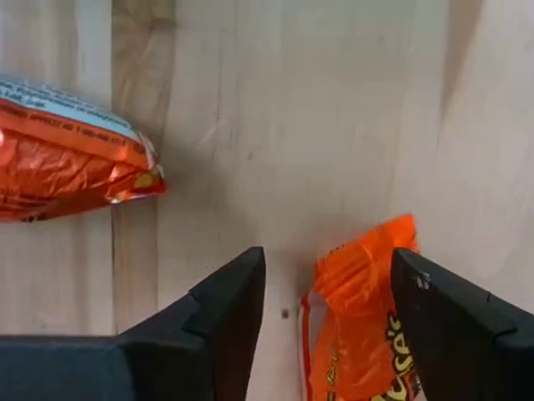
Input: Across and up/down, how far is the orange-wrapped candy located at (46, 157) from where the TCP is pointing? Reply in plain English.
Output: Slide 2.4 inches to the left and 1.5 inches up.
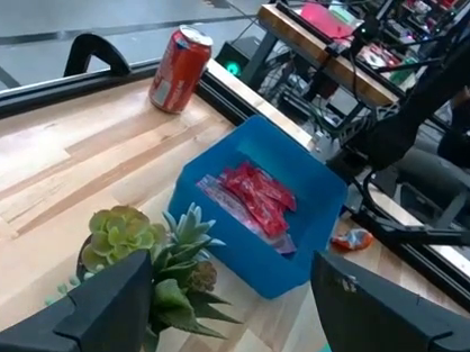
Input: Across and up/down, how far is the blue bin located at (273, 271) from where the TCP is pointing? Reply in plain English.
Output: Slide 2.6 inches to the right and 5.8 inches down.
